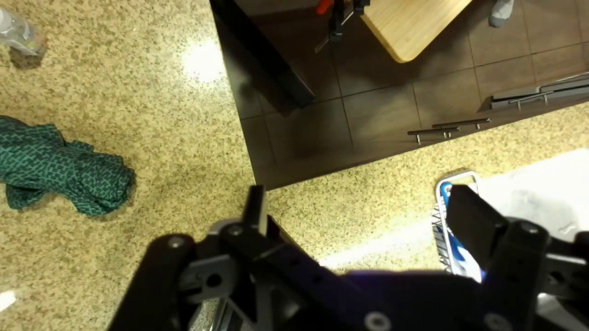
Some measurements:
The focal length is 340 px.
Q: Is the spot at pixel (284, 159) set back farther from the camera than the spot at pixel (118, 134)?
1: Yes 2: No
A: 1
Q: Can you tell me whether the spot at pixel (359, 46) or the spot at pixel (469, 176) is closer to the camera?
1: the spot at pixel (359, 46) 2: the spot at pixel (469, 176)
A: 2
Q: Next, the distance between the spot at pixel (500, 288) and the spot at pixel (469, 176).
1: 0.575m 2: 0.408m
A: 1
